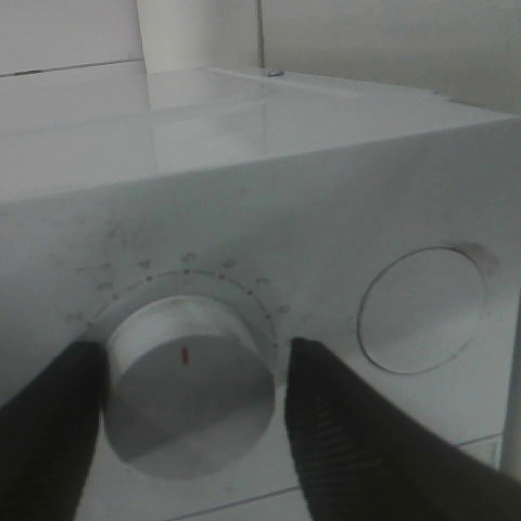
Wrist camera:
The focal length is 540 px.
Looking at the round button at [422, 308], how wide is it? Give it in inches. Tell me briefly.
To grasp the round button at [422, 308], the gripper must open about 1.4 inches.
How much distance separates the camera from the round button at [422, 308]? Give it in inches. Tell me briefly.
Along the camera's viewing axis, the round button at [422, 308] is 5.4 inches out.
